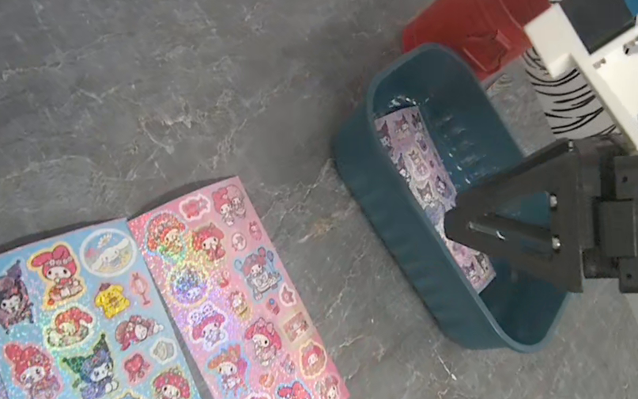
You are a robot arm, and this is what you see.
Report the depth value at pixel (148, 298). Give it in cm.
That's 32.3 cm.
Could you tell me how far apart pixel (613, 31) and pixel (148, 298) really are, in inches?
Close to 11.5 in.
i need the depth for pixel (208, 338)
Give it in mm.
It's about 336 mm away.
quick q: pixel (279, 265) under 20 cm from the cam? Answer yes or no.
No.
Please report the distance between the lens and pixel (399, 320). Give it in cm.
Roughly 43.0 cm from the viewpoint.
